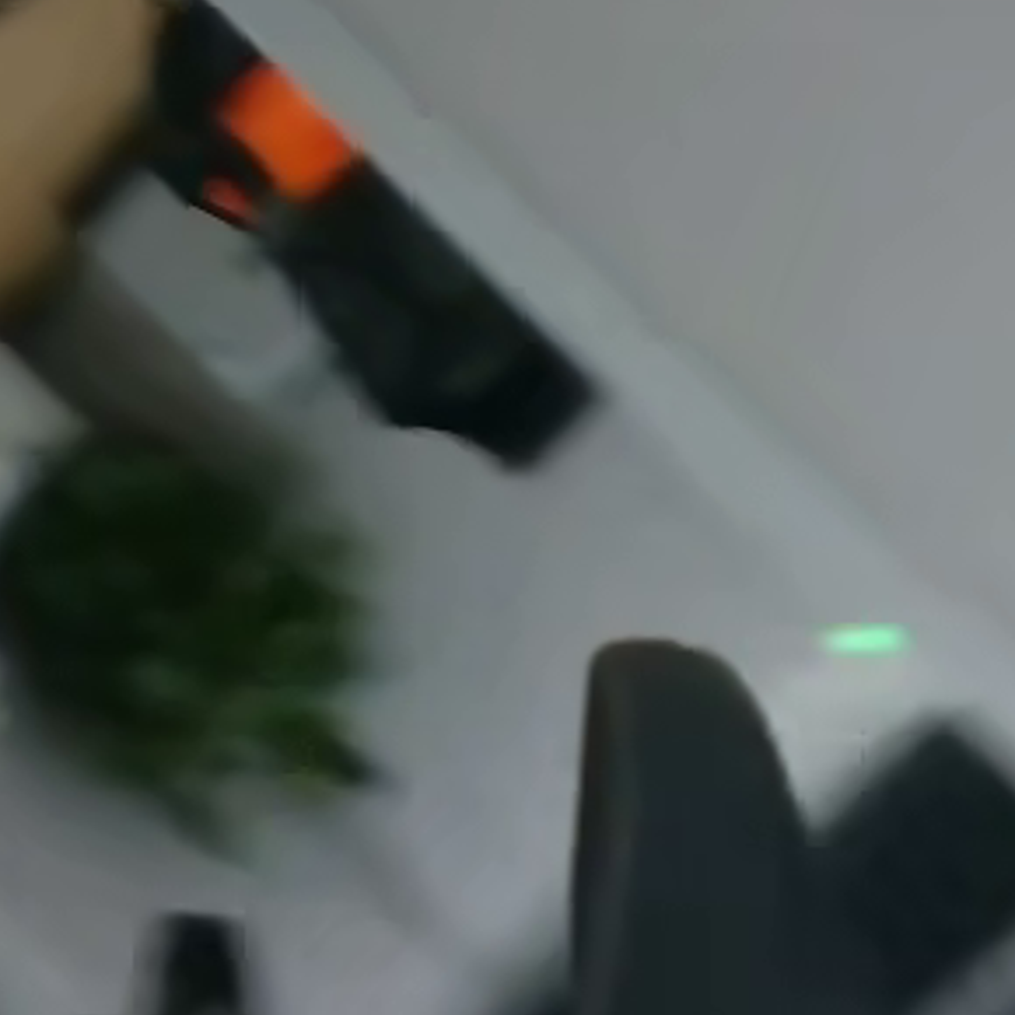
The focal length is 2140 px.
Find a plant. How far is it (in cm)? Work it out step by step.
Pixel: (183, 621)
Endpoints: (81, 444), (299, 795)
Size in the image = √((299 − 81)² + (795 − 444)²) = 413 px
Physical size ≈ 85.1 cm
Depth = focal length × physical size / size in the image = 2140 × 85.1 / 413 = 441.0 cm
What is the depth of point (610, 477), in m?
4.045
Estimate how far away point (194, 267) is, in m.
4.319
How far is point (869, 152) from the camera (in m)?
1.410
